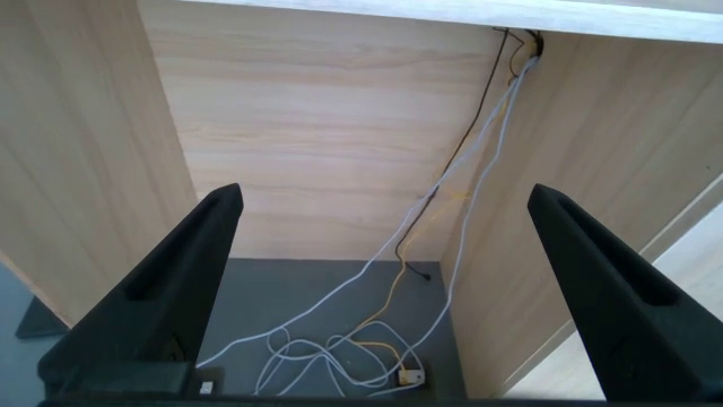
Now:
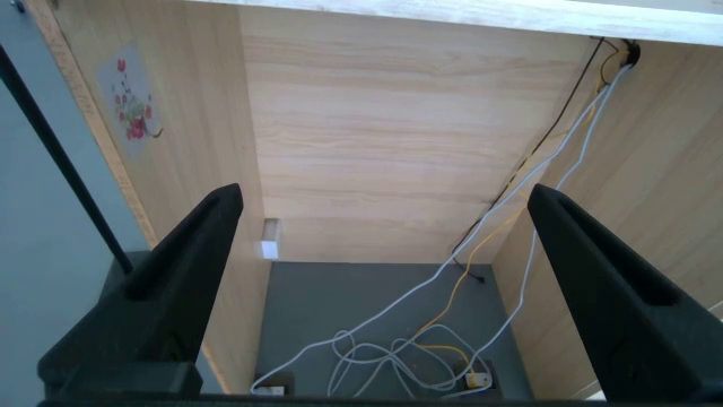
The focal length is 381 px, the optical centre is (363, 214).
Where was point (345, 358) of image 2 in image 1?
[277, 354]
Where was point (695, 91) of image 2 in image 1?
[580, 81]
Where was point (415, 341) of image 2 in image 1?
[351, 338]
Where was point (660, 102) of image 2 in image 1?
[557, 93]
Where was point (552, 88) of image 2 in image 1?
[468, 82]
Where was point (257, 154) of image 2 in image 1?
[181, 148]
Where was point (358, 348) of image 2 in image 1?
[292, 344]
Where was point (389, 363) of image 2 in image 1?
[321, 359]
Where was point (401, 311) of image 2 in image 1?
[341, 307]
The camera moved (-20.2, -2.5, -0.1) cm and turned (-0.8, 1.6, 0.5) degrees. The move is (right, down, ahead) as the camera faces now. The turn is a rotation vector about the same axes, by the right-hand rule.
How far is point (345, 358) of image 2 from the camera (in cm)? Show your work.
In image 1: (277, 354)
Lens distortion: small
Corrected for the turn = (277, 354) rotated by (0.8, -1.6, -0.5) degrees = (267, 350)
Shift in x = 267 - 345 = -78 px
Pixels from centre = 267 - 363 = -96 px
Depth = (focal length × move right - pixels from centre × move ahead) / shift = (381 × (-20.2) - (-96) × (-0.1)) / (-78) = (-7696.2 - 9.6) / (-78) = -7705.8 / (-78) = 98.8 cm
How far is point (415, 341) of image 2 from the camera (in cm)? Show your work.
In image 1: (351, 338)
Lens distortion: small
Corrected for the turn = (351, 338) rotated by (0.8, -1.6, -0.5) degrees = (341, 332)
Shift in x = 341 - 415 = -74 px
Pixels from centre = 341 - 363 = -22 px
Depth = (focal length × move right - pixels from centre × move ahead) / shift = (381 × (-20.2) - (-22) × (-0.1)) / (-74) = (-7696.2 - 2.2) / (-74) = -7698.4 / (-74) = 104.0 cm
